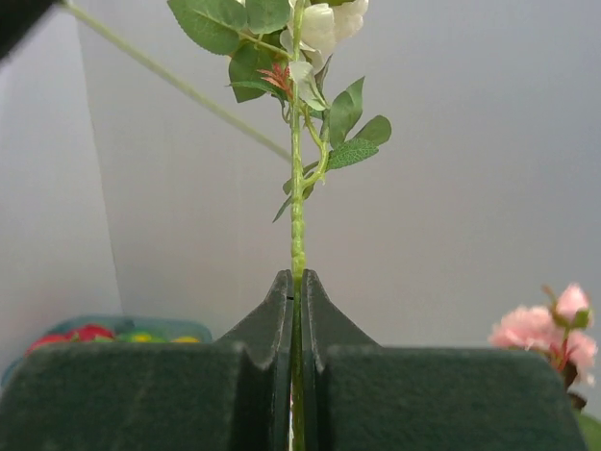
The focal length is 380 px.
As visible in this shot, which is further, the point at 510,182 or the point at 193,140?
the point at 193,140

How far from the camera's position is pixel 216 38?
0.16 m

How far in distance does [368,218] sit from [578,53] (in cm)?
36.0

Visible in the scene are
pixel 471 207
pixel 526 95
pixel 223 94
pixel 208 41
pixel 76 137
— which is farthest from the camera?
pixel 76 137

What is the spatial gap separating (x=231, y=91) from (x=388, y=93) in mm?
283

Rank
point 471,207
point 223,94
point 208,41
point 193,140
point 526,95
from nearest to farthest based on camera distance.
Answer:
point 208,41, point 526,95, point 471,207, point 223,94, point 193,140

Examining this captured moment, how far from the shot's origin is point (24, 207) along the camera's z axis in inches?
29.40

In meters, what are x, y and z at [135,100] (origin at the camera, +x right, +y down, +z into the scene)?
(-0.342, -0.258, 0.782)

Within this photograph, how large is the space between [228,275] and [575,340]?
0.65 m

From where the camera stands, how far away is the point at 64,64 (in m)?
0.77

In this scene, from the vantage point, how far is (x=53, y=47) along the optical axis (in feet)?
2.45

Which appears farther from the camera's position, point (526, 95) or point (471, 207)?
point (471, 207)

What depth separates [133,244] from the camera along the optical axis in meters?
0.92

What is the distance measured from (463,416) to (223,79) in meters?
0.73

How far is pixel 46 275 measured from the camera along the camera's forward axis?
0.81 meters

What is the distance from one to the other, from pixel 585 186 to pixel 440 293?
10.17 inches

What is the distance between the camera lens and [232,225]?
77.4cm

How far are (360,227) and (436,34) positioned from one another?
1.036 ft

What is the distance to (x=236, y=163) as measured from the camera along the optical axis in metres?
0.73

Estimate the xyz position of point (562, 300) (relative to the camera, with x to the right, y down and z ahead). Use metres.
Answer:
(0.200, 0.057, 0.283)

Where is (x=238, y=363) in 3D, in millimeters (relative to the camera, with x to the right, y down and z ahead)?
(-6, 13, 36)

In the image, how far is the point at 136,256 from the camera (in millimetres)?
930

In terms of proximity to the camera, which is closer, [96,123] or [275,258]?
[275,258]
